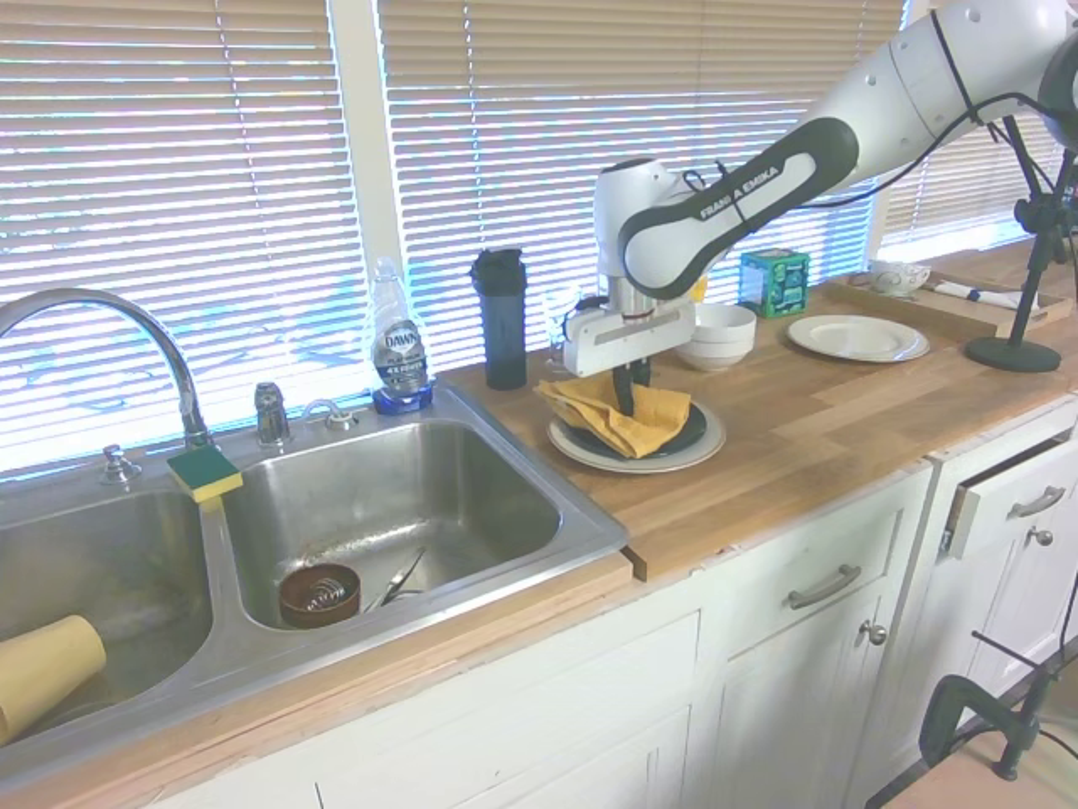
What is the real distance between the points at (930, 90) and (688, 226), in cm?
23.1
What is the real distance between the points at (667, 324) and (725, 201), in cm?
27.3
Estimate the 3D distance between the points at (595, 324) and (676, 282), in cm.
16.4
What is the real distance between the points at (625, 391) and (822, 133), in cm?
42.7
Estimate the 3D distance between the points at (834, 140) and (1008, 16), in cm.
14.7
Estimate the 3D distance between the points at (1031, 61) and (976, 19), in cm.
5.6
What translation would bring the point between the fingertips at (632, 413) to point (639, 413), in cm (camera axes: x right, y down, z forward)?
0.8, 0.0, -0.9
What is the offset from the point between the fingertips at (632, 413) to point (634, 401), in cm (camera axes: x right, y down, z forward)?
-0.1, -1.7, -2.3
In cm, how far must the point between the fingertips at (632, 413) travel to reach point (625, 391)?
4.6
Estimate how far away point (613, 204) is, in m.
0.796
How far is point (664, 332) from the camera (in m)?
0.918
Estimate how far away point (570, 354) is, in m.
0.870
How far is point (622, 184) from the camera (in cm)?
78.4
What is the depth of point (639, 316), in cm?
86.9
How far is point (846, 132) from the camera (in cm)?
60.1
